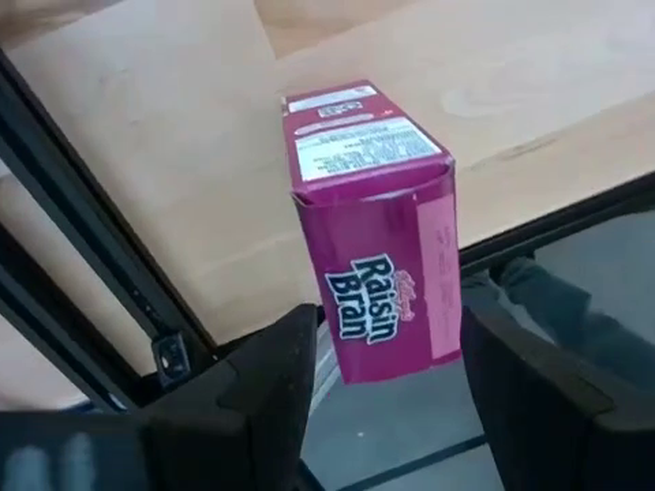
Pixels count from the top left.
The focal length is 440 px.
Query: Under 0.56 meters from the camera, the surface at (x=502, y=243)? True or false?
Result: true
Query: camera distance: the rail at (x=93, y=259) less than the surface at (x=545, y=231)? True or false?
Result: true
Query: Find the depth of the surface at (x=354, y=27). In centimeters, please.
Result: 20.9 centimeters
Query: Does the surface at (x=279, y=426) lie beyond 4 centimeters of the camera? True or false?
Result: true
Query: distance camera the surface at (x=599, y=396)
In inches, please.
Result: 2.4 inches
